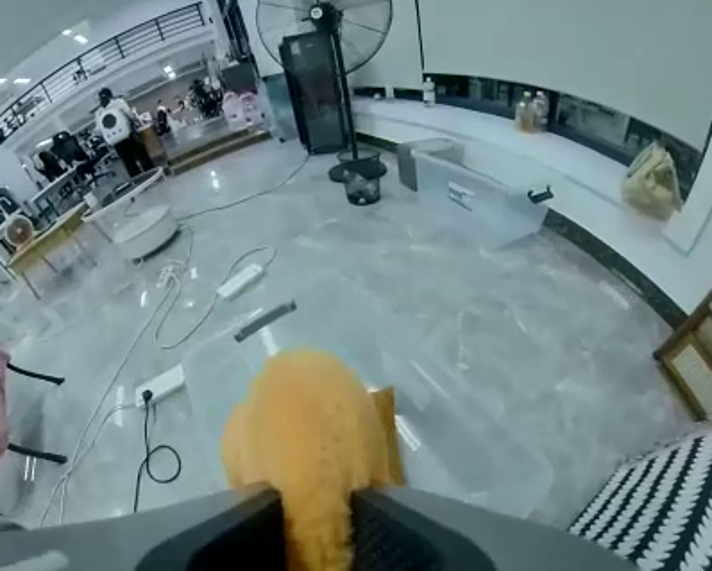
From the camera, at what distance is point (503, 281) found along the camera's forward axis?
3.380ft

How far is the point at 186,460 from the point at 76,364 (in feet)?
3.24

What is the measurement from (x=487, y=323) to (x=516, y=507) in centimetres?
64.7

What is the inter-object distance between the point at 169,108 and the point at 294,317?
612.0 cm

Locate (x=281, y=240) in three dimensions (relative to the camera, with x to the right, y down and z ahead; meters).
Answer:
(-0.383, -0.243, 1.410)

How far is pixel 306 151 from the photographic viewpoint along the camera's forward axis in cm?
270.0

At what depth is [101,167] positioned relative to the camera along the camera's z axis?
3.45 meters

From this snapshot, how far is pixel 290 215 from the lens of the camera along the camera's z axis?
63.83 inches

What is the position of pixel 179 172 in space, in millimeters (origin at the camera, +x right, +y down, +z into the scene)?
(-2301, -1645, 3225)

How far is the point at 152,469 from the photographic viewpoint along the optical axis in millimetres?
556

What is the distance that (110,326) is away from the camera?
107.8cm

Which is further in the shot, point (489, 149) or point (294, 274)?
point (489, 149)

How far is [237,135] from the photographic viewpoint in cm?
362.7

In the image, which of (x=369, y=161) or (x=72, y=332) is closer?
(x=72, y=332)

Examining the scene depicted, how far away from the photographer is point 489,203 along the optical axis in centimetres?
112.6

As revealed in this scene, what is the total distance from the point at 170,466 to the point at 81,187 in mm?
5259

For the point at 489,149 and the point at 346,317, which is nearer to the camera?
the point at 346,317
